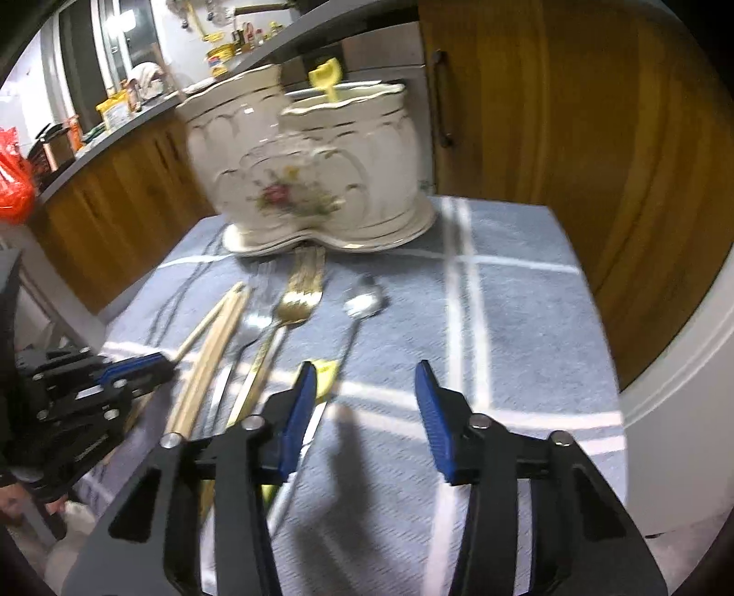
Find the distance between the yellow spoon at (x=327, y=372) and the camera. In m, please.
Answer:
about 0.151 m
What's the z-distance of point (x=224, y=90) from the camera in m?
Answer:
about 0.124 m
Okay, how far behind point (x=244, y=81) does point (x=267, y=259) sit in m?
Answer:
about 0.111 m
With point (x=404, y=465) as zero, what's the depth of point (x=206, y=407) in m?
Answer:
about 0.034 m
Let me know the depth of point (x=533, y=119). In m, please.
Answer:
about 0.232 m
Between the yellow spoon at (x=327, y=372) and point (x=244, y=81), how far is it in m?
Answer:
about 0.190 m
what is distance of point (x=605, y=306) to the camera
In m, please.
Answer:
about 0.272 m
